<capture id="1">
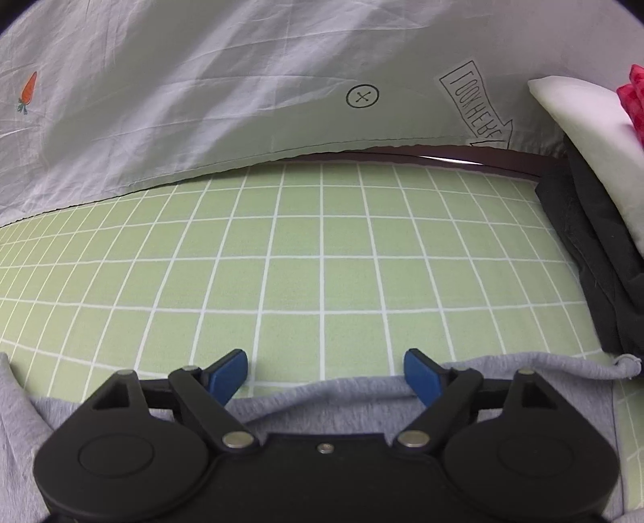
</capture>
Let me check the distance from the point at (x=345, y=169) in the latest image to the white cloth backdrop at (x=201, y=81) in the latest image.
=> 0.169 meters.
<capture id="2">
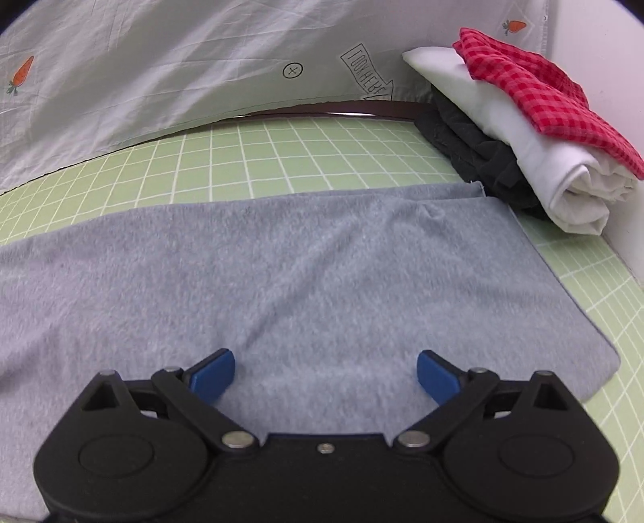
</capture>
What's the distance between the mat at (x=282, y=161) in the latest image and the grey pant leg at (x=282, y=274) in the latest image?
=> 0.172 meters.
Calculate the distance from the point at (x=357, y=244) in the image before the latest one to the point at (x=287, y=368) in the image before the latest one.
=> 0.107 meters.
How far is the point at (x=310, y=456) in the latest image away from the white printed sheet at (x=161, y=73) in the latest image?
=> 0.441 meters.
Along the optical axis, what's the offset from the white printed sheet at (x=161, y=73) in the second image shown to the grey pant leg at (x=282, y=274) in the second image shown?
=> -0.081 meters.
